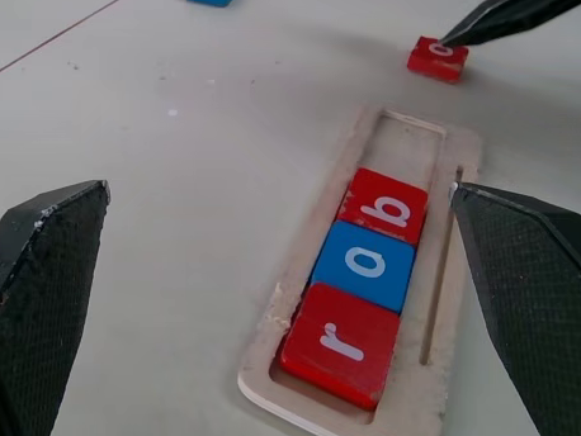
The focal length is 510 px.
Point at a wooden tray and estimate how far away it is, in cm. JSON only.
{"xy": [421, 153], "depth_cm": 22.9}
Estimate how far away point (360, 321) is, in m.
0.15
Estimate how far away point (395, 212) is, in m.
0.19
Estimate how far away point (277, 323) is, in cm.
15.7
